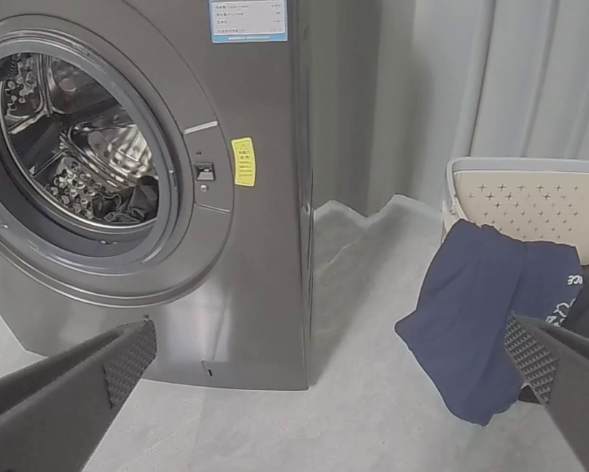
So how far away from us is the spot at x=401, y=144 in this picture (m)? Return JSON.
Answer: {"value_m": 0.957}
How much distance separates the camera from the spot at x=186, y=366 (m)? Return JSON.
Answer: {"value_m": 0.636}
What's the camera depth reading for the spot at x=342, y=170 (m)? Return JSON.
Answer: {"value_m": 1.014}
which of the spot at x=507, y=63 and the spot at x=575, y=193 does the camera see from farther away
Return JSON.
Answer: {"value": "spot at x=507, y=63"}
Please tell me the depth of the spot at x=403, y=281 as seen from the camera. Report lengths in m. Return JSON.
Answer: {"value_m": 0.877}
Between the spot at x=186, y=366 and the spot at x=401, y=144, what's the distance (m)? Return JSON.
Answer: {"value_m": 0.735}
